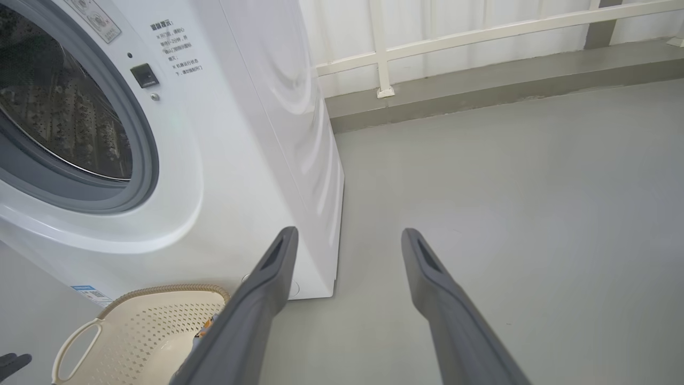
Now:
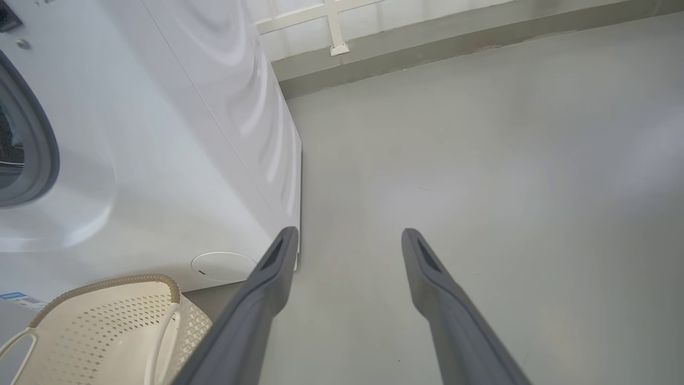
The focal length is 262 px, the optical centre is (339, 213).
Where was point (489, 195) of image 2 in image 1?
[526, 244]
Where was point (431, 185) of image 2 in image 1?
[467, 228]
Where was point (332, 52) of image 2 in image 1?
[379, 95]
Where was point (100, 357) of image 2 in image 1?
[147, 354]
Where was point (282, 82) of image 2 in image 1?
[332, 119]
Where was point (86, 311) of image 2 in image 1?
[145, 310]
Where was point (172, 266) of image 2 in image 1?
[225, 279]
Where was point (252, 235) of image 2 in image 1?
[300, 260]
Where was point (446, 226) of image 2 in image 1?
[480, 271]
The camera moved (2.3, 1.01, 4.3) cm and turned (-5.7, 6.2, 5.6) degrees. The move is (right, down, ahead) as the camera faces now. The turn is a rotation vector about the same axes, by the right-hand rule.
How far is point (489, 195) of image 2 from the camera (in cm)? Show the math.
Match in image 1: (526, 244)
Lens distortion: small
With the camera's turn undone = (526, 244) rotated by (5.7, -6.2, -5.6) degrees = (486, 201)
Disparity in y = 201 − 195 = 6 px, too small to triangulate
Estimated depth ≈ 52.7 cm
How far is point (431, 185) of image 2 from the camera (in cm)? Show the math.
Match in image 1: (467, 228)
Lens distortion: small
With the camera's turn undone = (467, 228) rotated by (5.7, -6.2, -5.6) degrees = (433, 191)
Disparity in y = 191 − 185 = 6 px, too small to triangulate
Estimated depth ≈ 57.9 cm
